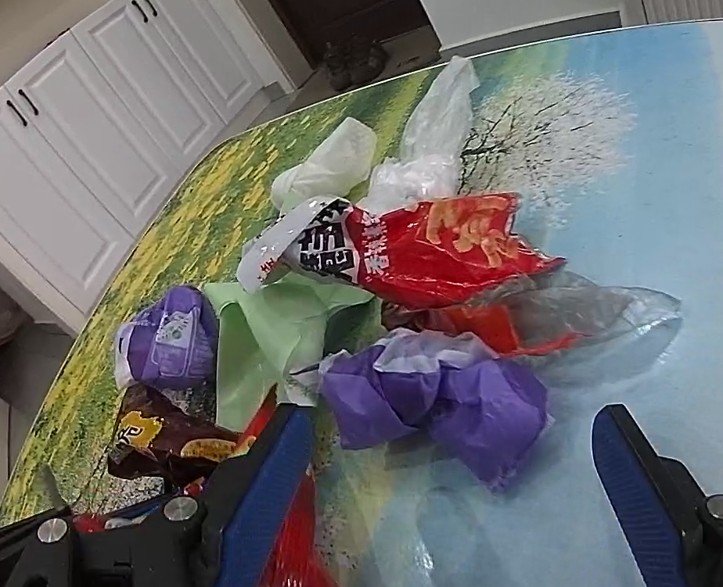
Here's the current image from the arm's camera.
Please estimate how far pixel (63, 287) lies from the large red wrapper @ (451, 252). Use centimetres. Answer: 176.7
How far off is the crumpled purple bag @ (444, 400) from whoever took this picture, in centimetres? Answer: 13.0
So how far away from us is pixel (63, 287) in this picture, in centimetres? Answer: 151.7
which of pixel (555, 344) and the large red wrapper @ (451, 252) does the camera see from farther away Answer: large red wrapper @ (451, 252)
From the camera's point of view, which is nearer: pixel (427, 399) or pixel (196, 108)? Answer: pixel (427, 399)
Report the point-to-point distance between the crumpled purple bag @ (444, 400) and pixel (196, 108). Use centimetres. Answer: 218.8
Depth-wise, which is further back, pixel (300, 237) or pixel (156, 99)? Answer: pixel (156, 99)
Looking at this photo, what's the depth of pixel (173, 357), in centimetres? Answer: 19.8
